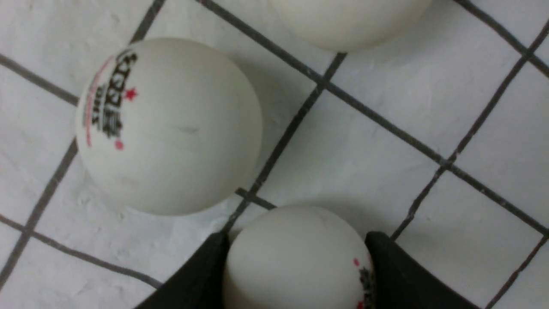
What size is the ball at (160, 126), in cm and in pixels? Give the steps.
Physical span ≈ 3.7 cm
Edge pixels: (76, 126), (261, 126)
Span in pixels = 261 - 76 = 185 px
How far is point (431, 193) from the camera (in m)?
0.125
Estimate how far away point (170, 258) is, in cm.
11.7
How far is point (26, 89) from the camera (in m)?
0.100
